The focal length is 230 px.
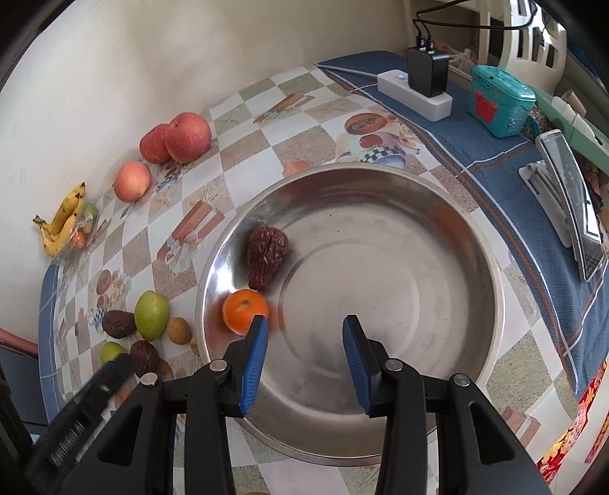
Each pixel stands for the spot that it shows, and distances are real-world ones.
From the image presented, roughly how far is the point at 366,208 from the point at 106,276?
0.381 meters

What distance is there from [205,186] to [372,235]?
0.669 feet

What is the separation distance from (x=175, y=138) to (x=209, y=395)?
0.331 metres

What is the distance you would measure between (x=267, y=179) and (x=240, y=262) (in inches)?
3.92

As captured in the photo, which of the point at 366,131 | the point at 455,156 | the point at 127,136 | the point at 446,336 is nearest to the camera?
the point at 446,336

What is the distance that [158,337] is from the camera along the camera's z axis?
0.209 meters

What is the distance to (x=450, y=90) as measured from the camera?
24.9 centimetres

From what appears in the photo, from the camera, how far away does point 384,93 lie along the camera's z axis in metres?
0.266

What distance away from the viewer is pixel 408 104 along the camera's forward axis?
0.791ft

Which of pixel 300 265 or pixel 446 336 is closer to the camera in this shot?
pixel 446 336

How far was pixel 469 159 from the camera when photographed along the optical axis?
0.597 ft

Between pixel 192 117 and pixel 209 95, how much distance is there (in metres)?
0.151

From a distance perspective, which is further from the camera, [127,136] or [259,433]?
[127,136]

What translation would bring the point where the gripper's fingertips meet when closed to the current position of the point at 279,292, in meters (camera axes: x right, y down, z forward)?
(-0.021, -0.011, 0.065)

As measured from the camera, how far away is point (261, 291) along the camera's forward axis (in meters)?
0.197

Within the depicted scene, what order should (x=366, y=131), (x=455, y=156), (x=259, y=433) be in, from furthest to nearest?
(x=366, y=131), (x=455, y=156), (x=259, y=433)

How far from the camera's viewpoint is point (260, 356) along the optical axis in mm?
94

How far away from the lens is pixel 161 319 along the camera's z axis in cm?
19.7

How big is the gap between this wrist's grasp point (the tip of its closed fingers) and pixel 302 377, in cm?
6.2

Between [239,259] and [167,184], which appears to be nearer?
[239,259]

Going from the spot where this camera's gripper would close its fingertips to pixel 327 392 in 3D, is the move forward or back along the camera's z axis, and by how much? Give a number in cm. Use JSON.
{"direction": "forward", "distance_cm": 2.6}

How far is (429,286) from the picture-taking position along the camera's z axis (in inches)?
6.42

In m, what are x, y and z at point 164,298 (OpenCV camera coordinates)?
(-0.143, 0.038, 0.208)

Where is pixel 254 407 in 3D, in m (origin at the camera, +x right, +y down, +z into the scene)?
(-0.035, 0.105, 0.142)

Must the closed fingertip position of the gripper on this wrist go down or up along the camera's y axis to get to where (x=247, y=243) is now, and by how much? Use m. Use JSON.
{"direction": "up", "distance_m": 0.052}

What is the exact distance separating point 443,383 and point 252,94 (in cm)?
45.8

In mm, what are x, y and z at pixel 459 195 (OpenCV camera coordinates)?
(148, -63, 180)
